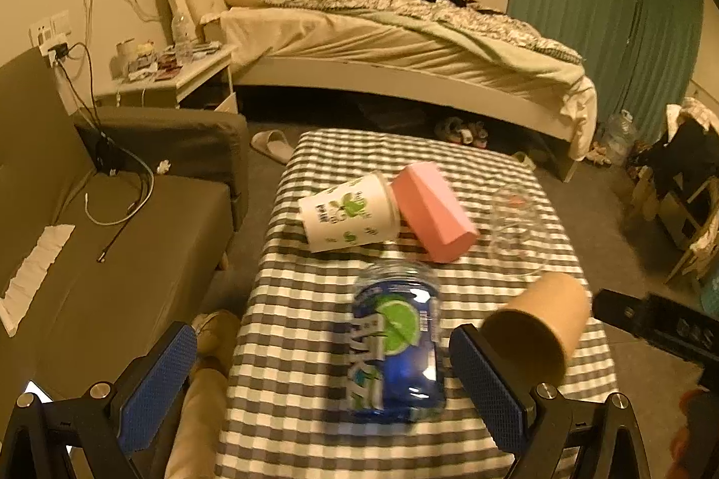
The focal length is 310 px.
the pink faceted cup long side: 11 cm
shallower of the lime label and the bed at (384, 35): the lime label
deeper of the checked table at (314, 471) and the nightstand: the nightstand
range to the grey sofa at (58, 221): 60 cm
